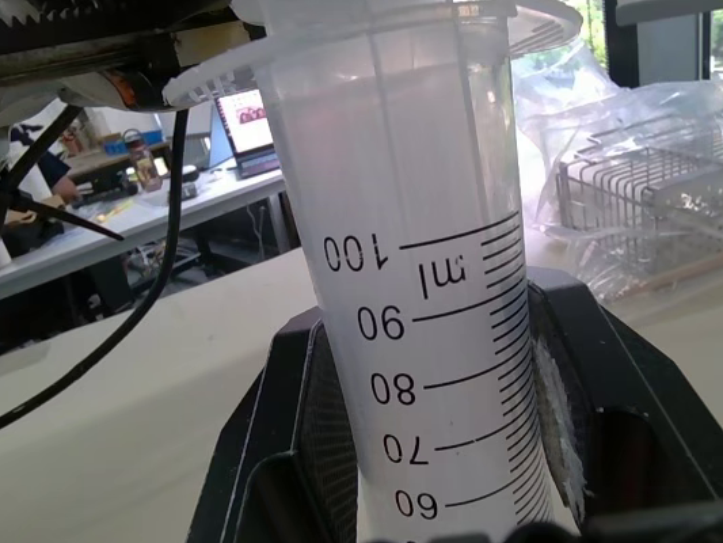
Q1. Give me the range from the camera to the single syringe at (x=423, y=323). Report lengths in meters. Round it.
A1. About 0.07 metres

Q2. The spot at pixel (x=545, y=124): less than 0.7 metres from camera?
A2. Yes

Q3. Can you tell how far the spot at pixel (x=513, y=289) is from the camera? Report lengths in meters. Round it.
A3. About 0.08 metres

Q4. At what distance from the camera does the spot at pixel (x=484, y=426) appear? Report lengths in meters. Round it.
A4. About 0.08 metres

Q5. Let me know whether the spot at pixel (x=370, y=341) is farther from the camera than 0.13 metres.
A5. No

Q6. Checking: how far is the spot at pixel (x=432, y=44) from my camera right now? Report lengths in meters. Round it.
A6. About 0.07 metres

